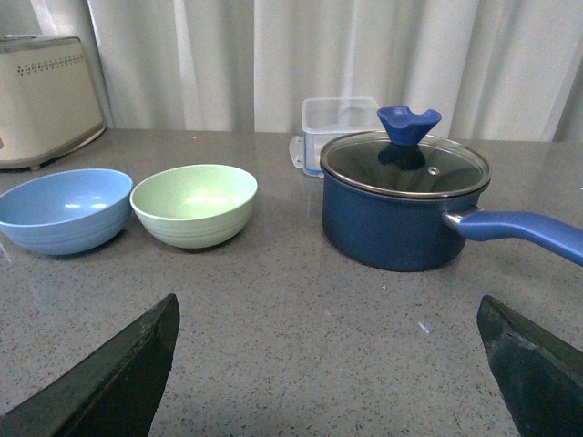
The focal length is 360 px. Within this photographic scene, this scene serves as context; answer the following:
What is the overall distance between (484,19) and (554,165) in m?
0.282

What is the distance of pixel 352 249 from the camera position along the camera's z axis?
1.210ft

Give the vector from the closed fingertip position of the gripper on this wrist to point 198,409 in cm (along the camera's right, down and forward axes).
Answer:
(-7.0, 10.1, 13.7)

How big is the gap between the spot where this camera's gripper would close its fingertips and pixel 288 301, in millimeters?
229

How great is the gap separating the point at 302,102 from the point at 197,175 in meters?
0.359

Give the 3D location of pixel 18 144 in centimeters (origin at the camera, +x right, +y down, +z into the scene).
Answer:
(-42.0, -12.1, 55.3)

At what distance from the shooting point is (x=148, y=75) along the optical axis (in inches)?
28.66

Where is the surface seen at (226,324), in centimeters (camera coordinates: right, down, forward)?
(-5.4, 8.5, 30.0)

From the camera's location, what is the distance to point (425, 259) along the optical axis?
0.350 m

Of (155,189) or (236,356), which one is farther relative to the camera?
(155,189)

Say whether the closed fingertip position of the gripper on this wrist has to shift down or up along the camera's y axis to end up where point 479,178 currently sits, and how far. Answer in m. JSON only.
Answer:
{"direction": "up", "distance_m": 0.063}

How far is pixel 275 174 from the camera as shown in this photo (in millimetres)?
570

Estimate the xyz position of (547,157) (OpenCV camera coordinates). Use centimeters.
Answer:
(45.4, -11.5, 63.9)

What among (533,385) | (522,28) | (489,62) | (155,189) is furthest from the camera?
(489,62)

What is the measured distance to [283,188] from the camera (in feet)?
1.728

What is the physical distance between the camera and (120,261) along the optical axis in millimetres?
376

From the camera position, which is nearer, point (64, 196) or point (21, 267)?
point (21, 267)

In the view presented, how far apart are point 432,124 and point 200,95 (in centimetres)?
53.0

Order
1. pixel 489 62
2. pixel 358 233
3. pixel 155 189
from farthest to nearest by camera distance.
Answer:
pixel 489 62 → pixel 155 189 → pixel 358 233

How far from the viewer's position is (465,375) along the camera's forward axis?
259 mm

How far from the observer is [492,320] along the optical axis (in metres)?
0.094

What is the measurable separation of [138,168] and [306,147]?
279 millimetres

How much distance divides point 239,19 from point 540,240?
64.0 centimetres

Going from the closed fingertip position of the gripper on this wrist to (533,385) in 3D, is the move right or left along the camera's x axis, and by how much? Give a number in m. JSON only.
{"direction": "right", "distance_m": 0.046}

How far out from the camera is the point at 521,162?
61.8 cm

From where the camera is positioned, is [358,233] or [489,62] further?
[489,62]

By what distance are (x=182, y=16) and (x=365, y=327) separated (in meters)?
0.630
